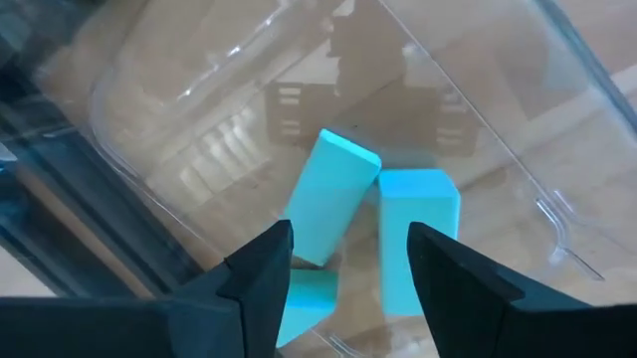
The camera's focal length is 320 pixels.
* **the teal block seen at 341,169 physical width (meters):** 0.029
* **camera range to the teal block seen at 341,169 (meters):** 0.143
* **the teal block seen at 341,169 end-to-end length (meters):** 0.063
